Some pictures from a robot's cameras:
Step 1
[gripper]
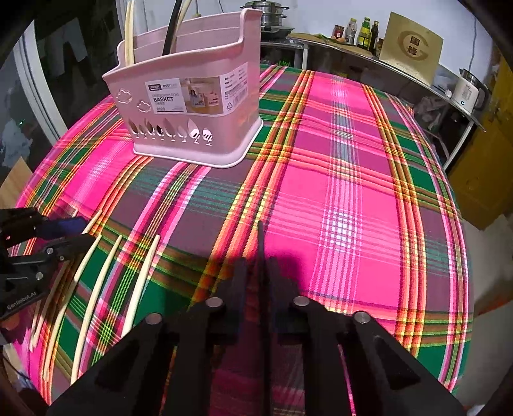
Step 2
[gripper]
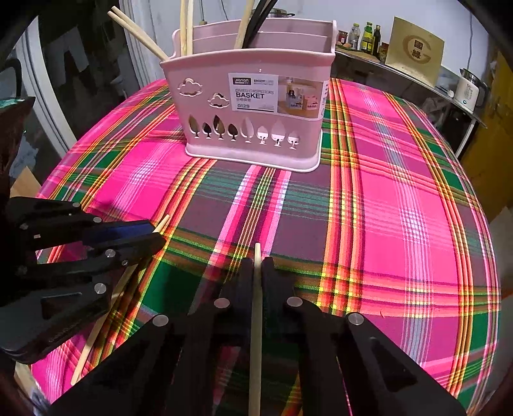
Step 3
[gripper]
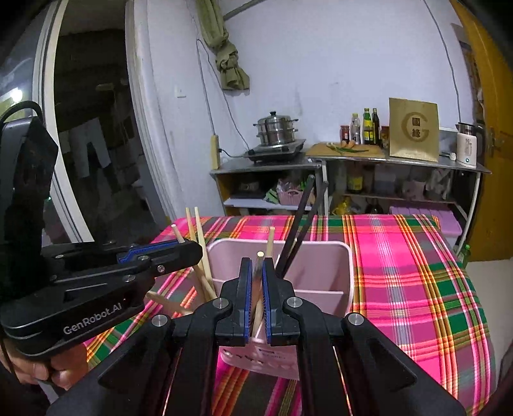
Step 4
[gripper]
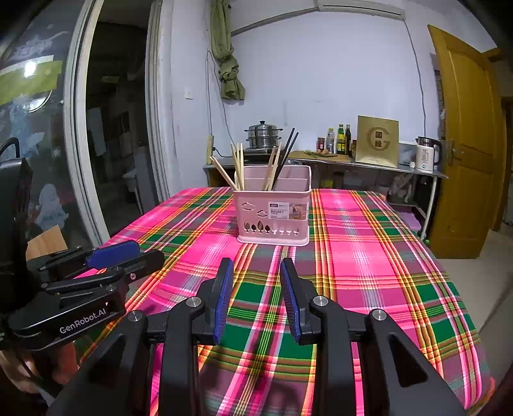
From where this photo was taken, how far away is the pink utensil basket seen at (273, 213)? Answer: 0.367 metres.
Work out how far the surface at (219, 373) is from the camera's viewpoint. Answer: 0.157 metres.
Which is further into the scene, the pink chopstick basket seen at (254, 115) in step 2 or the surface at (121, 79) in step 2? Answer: The surface at (121, 79) in step 2.
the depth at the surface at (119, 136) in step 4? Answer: 2.302 metres.
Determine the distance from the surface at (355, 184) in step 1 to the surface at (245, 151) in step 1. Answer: 0.110 metres.
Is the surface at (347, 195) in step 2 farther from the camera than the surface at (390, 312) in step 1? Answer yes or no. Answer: Yes.
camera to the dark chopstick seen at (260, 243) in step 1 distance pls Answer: 0.136 metres.
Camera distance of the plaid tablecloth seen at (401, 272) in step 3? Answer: 0.268 metres.
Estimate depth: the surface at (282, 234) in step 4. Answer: 0.383 metres.
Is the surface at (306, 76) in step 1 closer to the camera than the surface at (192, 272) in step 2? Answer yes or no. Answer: No.
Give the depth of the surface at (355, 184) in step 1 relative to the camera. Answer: 0.164 metres.
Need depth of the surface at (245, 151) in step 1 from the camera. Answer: 0.188 metres.
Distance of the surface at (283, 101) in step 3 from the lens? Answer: 1.322 metres.
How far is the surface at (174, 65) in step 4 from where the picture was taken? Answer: 0.997 metres.
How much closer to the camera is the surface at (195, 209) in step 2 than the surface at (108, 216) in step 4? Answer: 2.095 metres.
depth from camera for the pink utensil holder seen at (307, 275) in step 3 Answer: 0.203 metres.
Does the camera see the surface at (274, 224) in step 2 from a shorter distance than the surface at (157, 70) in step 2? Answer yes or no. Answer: Yes.
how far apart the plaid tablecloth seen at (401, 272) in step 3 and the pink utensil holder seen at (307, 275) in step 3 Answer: 0.214 metres.
